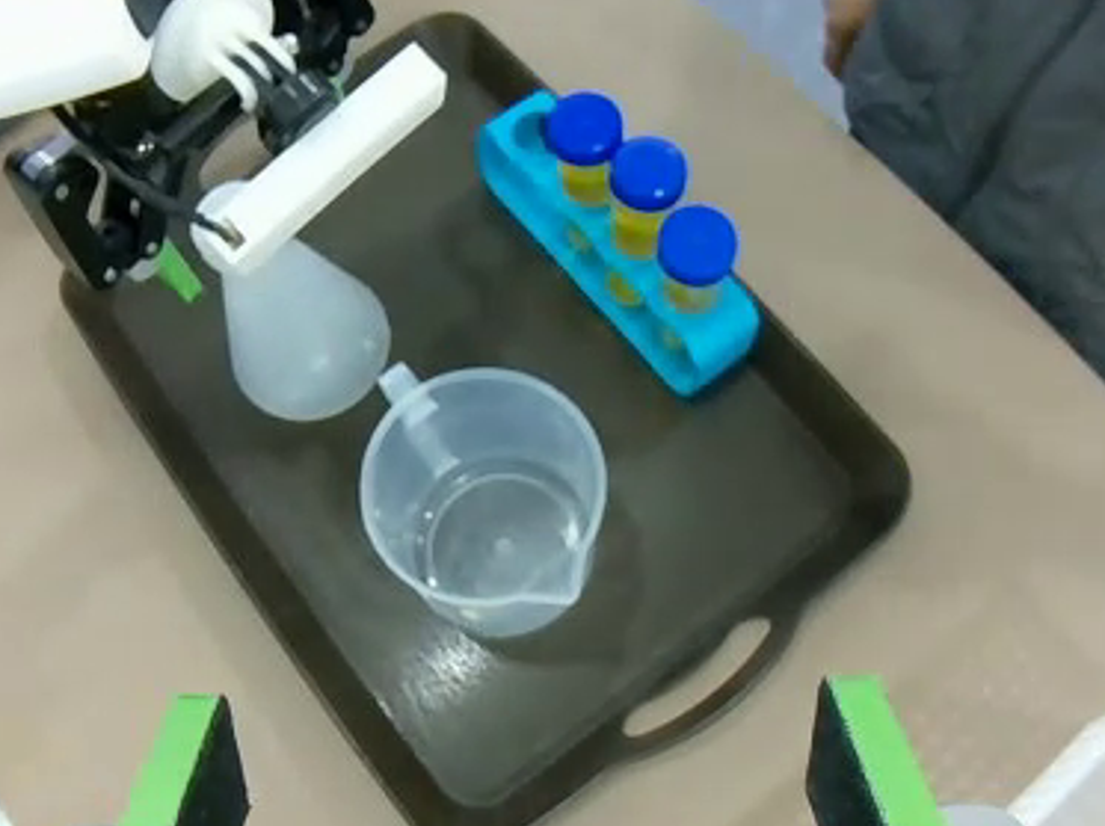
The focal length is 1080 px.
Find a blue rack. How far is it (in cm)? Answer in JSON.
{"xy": [691, 347], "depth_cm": 48.8}
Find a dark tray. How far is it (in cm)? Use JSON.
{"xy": [750, 489], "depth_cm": 51.9}
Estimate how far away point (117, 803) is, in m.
0.488
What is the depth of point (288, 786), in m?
0.487
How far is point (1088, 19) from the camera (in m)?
0.468
